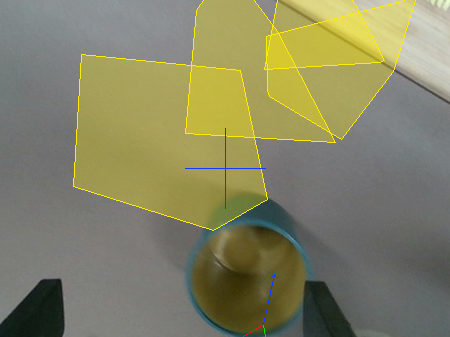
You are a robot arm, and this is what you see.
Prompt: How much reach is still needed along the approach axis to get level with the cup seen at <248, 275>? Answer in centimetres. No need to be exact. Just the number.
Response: 19

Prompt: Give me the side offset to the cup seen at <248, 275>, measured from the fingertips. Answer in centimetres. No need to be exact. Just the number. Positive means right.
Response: +4

